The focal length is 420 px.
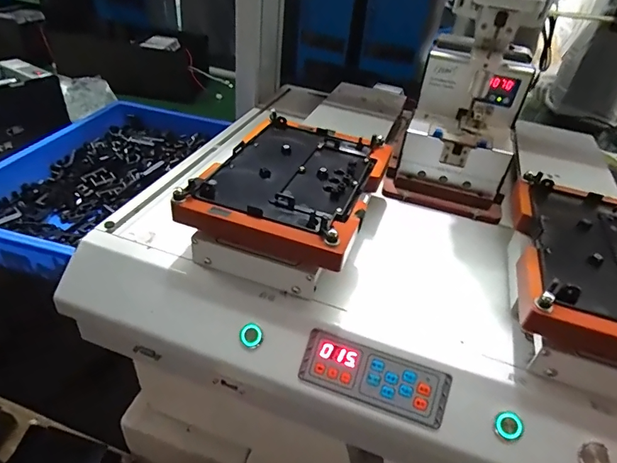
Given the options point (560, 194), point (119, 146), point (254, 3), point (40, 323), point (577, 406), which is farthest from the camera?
point (40, 323)

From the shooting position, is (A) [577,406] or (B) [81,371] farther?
(B) [81,371]

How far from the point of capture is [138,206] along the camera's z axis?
18.16 inches

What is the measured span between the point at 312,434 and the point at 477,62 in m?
0.518

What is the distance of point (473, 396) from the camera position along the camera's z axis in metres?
0.328

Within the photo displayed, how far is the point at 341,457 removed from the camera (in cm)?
58.8

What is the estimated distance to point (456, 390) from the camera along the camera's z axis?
0.330 metres

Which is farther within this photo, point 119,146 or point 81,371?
point 81,371

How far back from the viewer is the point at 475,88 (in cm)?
45.2

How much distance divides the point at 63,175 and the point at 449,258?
0.625 metres

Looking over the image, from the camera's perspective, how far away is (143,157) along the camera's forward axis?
76.5 cm

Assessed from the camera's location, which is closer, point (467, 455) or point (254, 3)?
point (467, 455)

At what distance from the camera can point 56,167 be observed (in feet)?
2.353

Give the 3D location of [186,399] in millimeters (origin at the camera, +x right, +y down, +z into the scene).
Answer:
(-190, 260, 658)

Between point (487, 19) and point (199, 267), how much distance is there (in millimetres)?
381

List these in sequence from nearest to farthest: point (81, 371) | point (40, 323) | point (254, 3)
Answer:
point (254, 3)
point (40, 323)
point (81, 371)

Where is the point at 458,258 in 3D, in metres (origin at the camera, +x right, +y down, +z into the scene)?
(0.158, 0.029, 0.446)

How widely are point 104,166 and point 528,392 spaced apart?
0.711 metres

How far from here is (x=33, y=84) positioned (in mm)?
804

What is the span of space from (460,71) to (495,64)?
0.079 m

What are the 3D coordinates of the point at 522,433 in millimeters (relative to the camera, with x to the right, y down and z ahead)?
(160, 151, 317)

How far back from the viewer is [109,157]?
75.5 centimetres

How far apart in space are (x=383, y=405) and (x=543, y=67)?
4.274 ft
